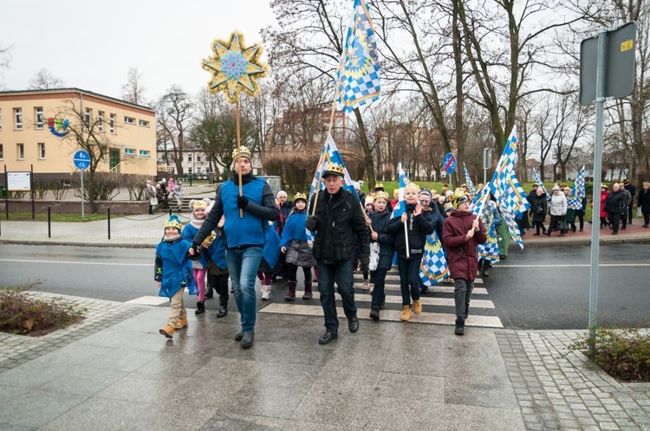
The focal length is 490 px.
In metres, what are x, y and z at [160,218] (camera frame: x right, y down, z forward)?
(-8.13, 0.15, 24.11)

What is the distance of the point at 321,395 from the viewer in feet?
14.0

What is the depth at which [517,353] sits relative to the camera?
5348 mm

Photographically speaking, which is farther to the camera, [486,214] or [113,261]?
[113,261]

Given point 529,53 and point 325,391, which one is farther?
point 529,53

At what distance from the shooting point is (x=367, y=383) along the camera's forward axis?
452 cm

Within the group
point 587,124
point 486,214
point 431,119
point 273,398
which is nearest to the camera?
point 273,398

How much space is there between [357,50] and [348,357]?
4039 mm

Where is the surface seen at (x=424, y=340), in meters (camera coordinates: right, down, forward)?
(1.19, 1.50, 5.82)

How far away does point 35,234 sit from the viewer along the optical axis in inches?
709

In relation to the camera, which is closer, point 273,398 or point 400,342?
point 273,398

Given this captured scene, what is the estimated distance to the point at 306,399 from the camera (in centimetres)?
420

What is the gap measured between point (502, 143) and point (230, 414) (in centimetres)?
1985

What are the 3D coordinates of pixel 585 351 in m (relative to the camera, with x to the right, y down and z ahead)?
(2.74, 1.44, 5.12)

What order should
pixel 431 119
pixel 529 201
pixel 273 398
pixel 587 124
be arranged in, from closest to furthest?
1. pixel 273 398
2. pixel 529 201
3. pixel 431 119
4. pixel 587 124

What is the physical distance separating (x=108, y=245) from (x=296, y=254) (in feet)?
32.7

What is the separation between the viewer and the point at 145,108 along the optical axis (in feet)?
179

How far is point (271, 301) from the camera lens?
8.03 metres

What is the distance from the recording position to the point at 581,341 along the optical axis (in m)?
5.40

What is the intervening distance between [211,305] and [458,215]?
409cm

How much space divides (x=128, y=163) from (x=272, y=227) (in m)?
43.9

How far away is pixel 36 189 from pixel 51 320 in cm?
2517

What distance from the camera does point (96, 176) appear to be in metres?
27.2
